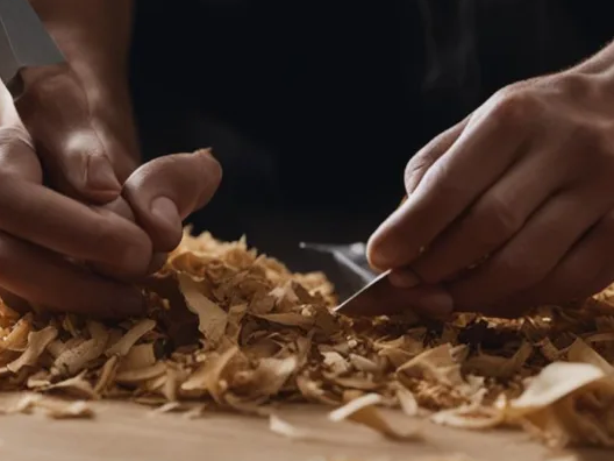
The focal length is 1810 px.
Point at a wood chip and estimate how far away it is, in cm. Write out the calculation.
Position in the image: (371, 418)
Opposite edges: (340, 408), (419, 438)
Size in pixels = sqrt((419 - 340)^2 + (438 - 408)^2) = 85 px
Actual size ≈ 3.0 cm
Depth = focal length * actual size / size in pixels = 1810 * 3.0 / 85 = 63.9 cm
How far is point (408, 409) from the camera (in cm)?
65.8
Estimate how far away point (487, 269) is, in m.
0.709
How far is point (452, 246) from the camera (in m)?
0.702
